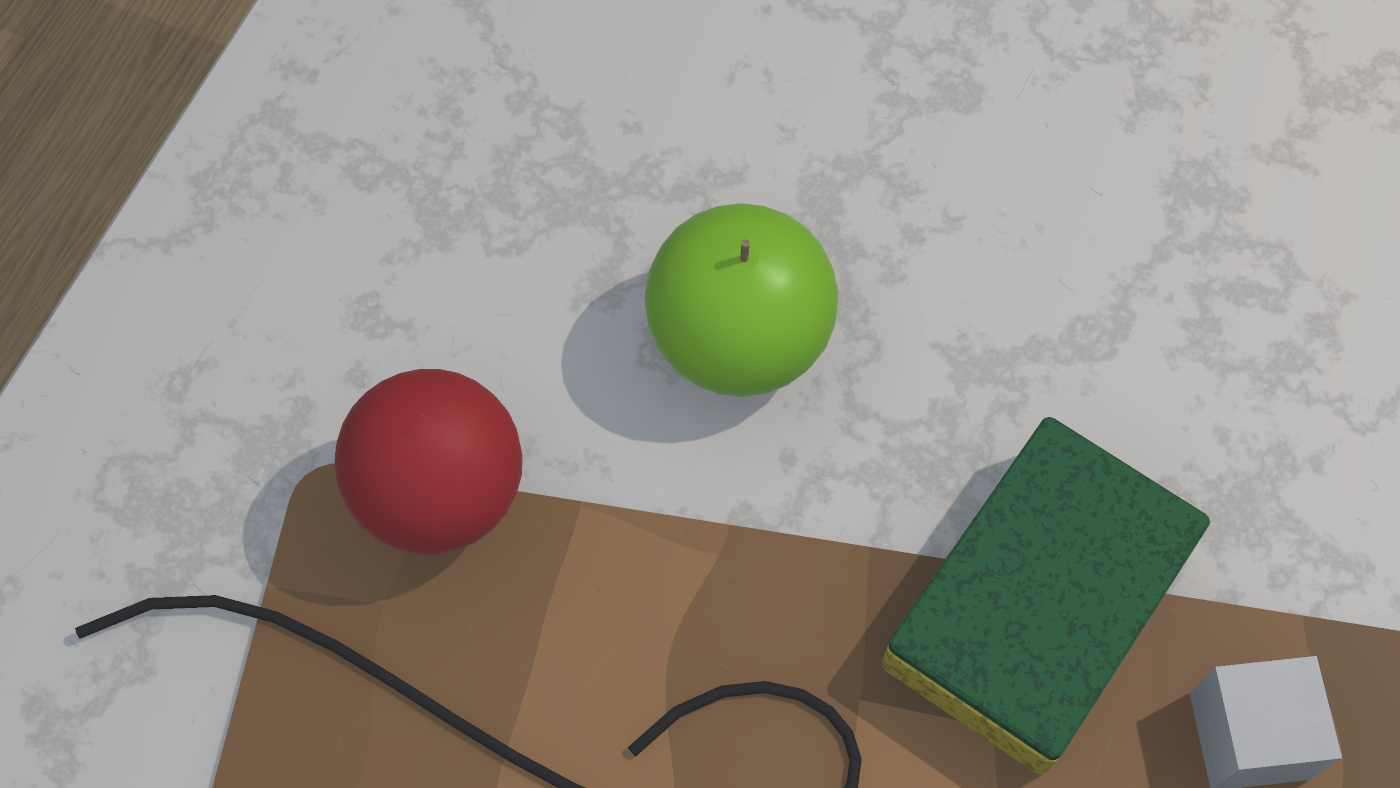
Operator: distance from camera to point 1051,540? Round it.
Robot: 56 cm
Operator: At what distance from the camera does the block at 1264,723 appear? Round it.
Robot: 54 cm
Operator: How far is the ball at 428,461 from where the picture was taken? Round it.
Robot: 54 cm
